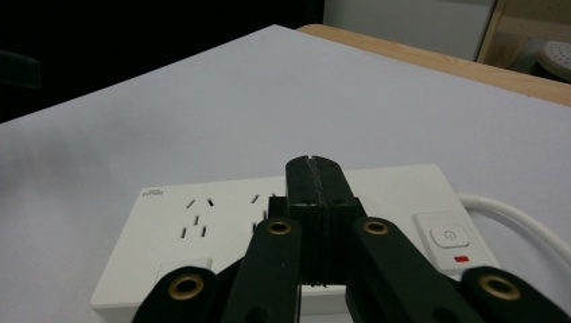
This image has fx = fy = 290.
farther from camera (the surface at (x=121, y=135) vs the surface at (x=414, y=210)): surface at (x=121, y=135)
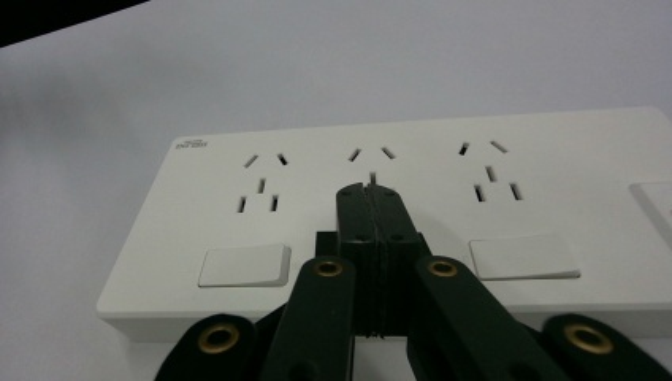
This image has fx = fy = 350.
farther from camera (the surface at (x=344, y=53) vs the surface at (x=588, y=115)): surface at (x=344, y=53)
